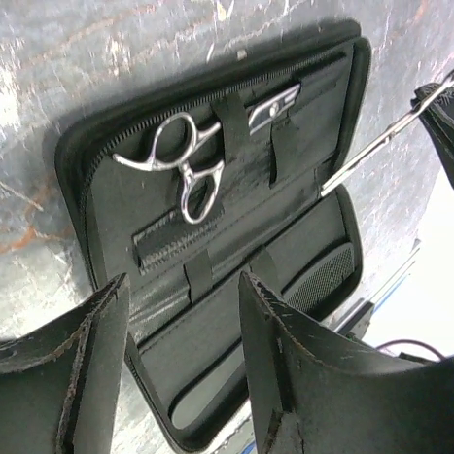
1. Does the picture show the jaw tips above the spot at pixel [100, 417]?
Yes.
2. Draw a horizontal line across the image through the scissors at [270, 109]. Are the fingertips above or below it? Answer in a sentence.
The fingertips appear below the scissors at [270, 109] in the image.
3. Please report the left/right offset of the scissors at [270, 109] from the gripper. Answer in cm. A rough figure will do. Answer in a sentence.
The lateral move that lines the hand up with the scissors at [270, 109] is 4cm to the right.
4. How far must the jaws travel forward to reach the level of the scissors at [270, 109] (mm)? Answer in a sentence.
Along where the gripper points, the separation between its tips and the scissors at [270, 109] is 93mm.
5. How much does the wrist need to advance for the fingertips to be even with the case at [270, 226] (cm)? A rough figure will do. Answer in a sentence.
In the pointing direction, the distance still to close between the jaws and the case at [270, 226] is 9cm.
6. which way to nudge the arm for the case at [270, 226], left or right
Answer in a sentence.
In this image, the case at [270, 226] sits on the gripper's right.
